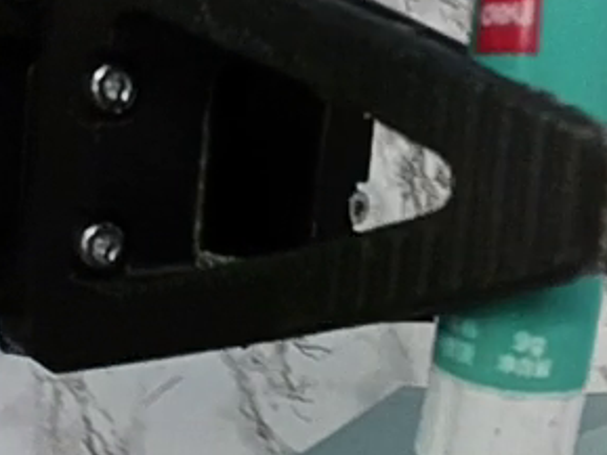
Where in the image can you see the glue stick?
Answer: <566, 36>
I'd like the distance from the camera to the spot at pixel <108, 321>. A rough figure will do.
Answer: Maybe 9 cm.
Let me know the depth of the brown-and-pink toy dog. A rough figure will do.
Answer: This image doesn't seem to have a brown-and-pink toy dog in it.
